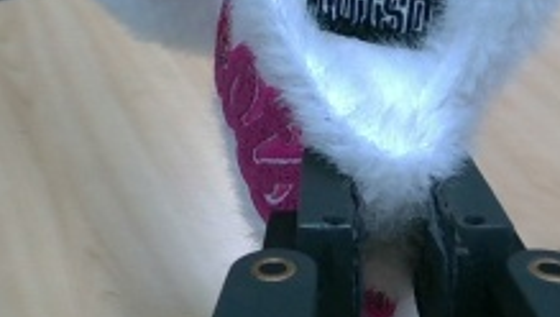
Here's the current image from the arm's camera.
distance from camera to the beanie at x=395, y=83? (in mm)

about 94 millimetres

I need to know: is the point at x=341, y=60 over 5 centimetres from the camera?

yep

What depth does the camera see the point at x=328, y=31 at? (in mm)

about 97 millimetres

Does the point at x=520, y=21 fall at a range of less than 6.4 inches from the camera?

yep

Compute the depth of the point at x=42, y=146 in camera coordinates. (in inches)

about 15.2 inches

